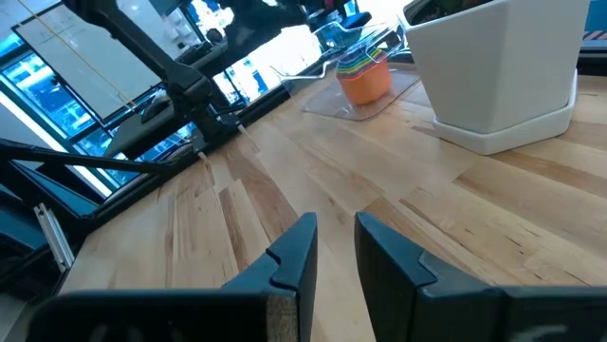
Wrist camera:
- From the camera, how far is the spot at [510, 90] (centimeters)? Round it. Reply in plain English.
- The range from the camera to the spot at [510, 90] is 24 centimeters.
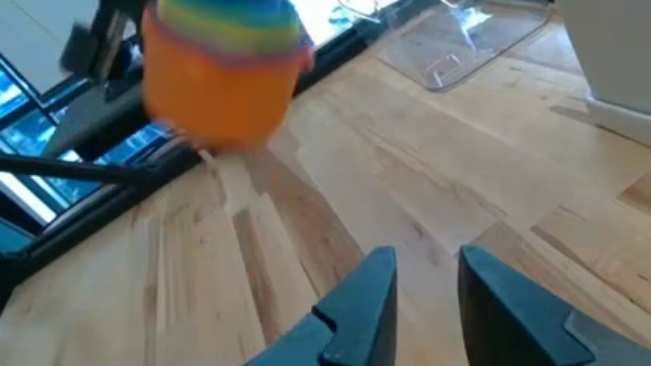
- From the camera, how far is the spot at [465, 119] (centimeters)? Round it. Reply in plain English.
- The range from the camera to the spot at [465, 119] is 43 centimeters.
